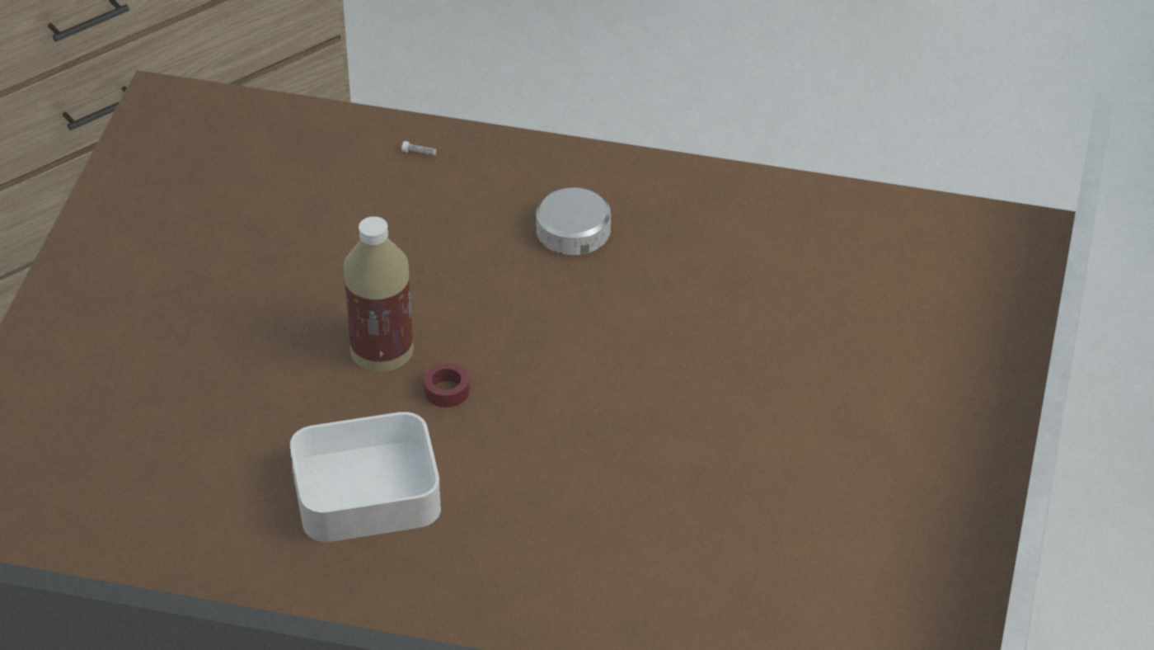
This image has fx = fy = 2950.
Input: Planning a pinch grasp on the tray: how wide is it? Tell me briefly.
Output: Somewhere near 0.5 ft.
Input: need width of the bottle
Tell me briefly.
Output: The bottle: about 0.2 ft.
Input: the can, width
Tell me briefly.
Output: It measures about 0.3 ft.
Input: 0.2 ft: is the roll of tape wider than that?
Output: no
